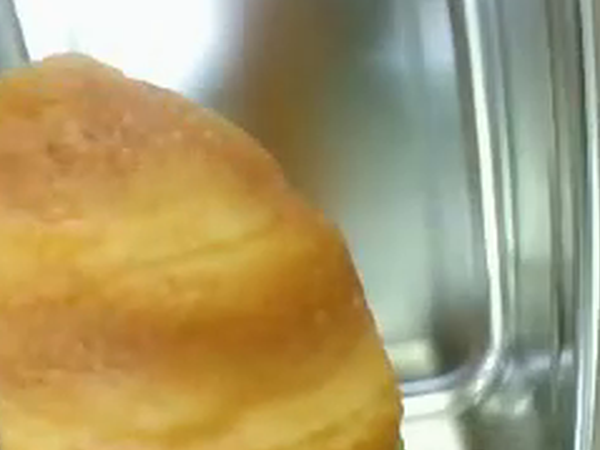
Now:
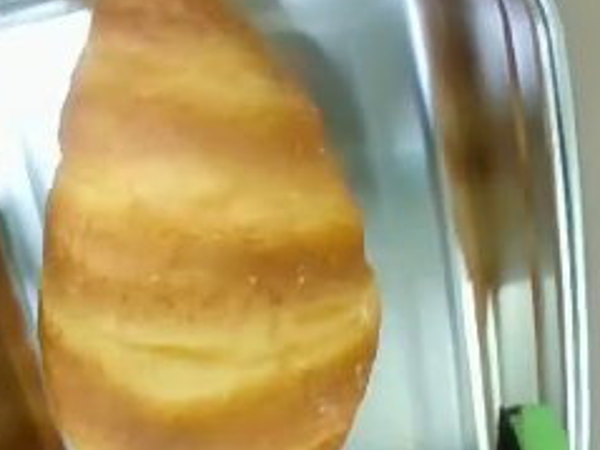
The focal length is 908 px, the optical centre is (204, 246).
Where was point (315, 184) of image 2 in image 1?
moved
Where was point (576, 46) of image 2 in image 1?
out of view
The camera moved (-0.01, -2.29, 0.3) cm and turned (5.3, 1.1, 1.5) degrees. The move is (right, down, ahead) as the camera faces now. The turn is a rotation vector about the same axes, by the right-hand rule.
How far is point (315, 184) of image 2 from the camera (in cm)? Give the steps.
In image 1: it moved, so can't triangulate
Depth by eye ≈ 15.6 cm
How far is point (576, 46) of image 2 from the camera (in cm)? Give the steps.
In image 1: out of view, so can't triangulate
Depth by eye ≈ 18.2 cm
